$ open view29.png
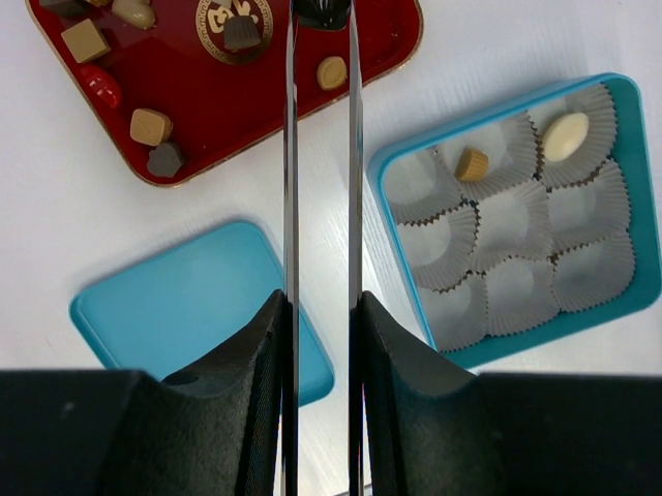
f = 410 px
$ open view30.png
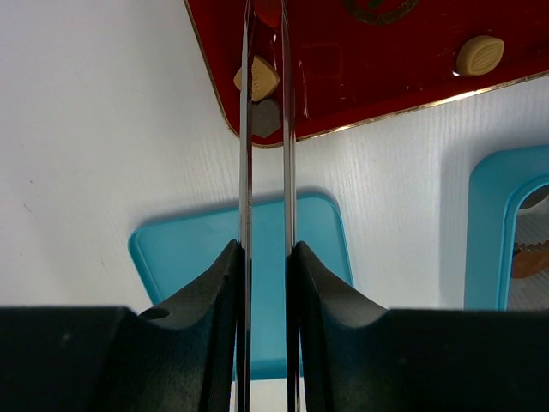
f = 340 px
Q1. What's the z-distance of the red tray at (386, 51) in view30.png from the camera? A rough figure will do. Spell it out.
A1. twenty-two centimetres

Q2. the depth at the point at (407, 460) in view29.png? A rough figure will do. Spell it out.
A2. six centimetres

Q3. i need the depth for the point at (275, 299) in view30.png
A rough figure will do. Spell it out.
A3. thirty-one centimetres

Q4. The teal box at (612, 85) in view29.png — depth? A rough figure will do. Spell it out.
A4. twenty-seven centimetres

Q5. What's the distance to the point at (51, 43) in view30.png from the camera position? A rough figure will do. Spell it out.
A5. twenty-four centimetres

